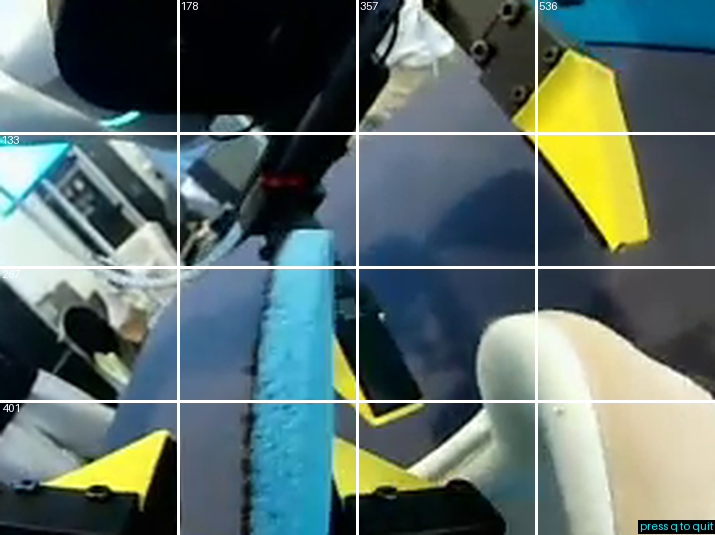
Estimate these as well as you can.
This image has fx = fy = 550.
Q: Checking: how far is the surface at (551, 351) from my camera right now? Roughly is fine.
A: roughly 8 centimeters
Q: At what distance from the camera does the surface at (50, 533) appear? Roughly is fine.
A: roughly 7 centimeters
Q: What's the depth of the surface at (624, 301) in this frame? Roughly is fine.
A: roughly 23 centimeters
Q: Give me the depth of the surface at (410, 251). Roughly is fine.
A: roughly 42 centimeters
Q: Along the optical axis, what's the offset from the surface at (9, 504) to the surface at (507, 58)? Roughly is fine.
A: roughly 4 centimeters
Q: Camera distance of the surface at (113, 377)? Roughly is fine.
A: roughly 294 centimeters
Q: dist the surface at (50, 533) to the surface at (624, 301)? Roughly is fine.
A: roughly 23 centimeters
